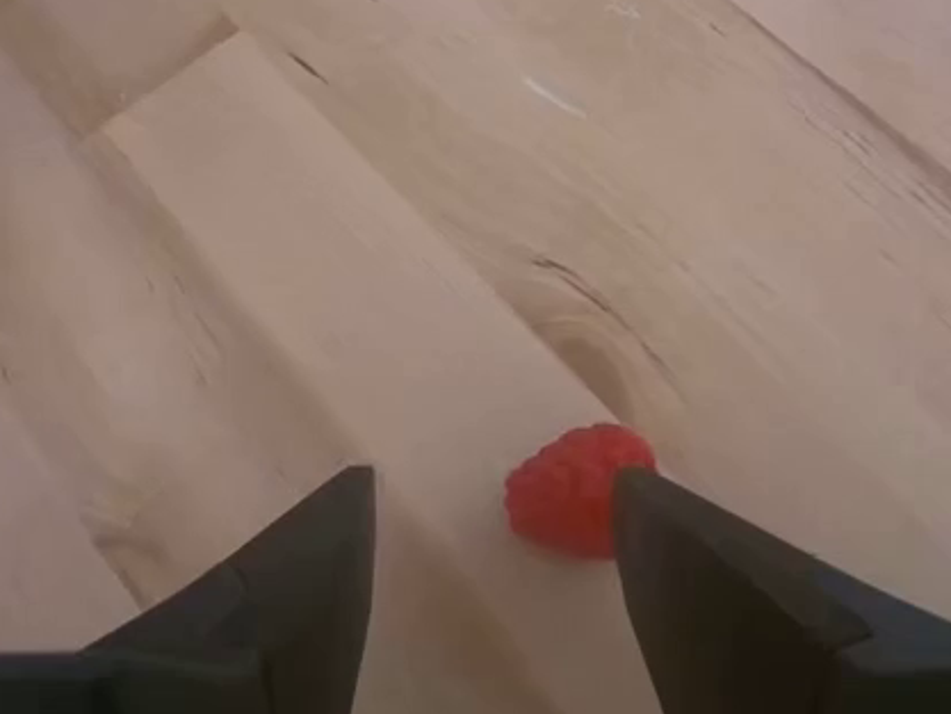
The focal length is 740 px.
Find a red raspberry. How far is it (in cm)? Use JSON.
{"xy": [578, 489], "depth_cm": 12.8}
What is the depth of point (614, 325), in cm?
15.3
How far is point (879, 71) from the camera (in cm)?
16.9
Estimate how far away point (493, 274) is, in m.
0.157
